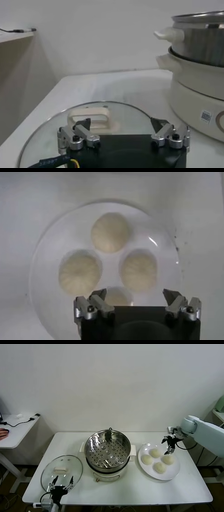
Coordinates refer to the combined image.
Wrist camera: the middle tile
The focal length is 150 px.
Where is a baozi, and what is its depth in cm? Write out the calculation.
Pixel: (111, 232)
Edge pixels: (92, 242), (128, 224)
Size in pixels = √((128 - 92)² + (242 - 224)²) = 40 px
True size ≈ 8.5 cm
Distance = focal length · true size / size in pixels = 150 · 8.5 / 40 = 31.9 cm
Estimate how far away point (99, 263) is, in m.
0.32
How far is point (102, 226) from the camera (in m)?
0.32
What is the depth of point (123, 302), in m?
0.31
